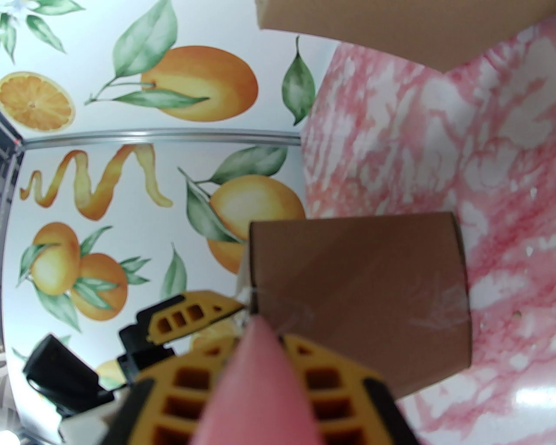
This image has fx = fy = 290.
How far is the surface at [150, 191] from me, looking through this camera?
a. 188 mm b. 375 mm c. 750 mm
c
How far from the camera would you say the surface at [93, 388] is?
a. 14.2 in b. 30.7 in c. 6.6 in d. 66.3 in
c
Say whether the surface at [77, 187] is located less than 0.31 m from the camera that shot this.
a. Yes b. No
b
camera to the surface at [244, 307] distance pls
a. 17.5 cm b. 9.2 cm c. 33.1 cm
a
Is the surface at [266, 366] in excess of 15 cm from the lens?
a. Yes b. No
b
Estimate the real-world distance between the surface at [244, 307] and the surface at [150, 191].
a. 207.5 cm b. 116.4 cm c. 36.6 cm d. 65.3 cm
d
